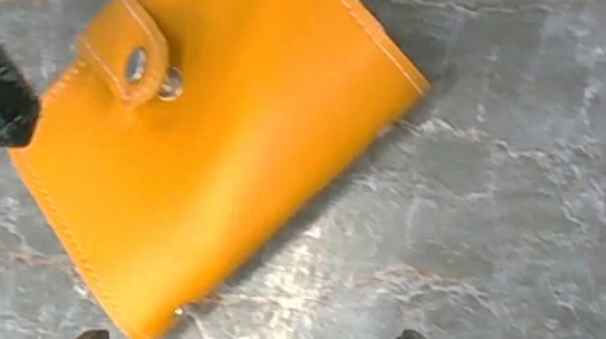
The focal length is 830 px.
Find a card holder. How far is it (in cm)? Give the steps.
Pixel: (236, 83)
Endpoints: (102, 10), (291, 216)
Size in pixels = √((291 − 102)² + (216 − 10)²) = 280 px
Actual size ≈ 7.7 cm
Distance = focal length × actual size ÷ size in pixels = 830 × 7.7 ÷ 280 = 22.8 cm
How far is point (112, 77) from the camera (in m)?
0.223
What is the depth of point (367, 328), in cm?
21.8
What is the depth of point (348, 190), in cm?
22.1
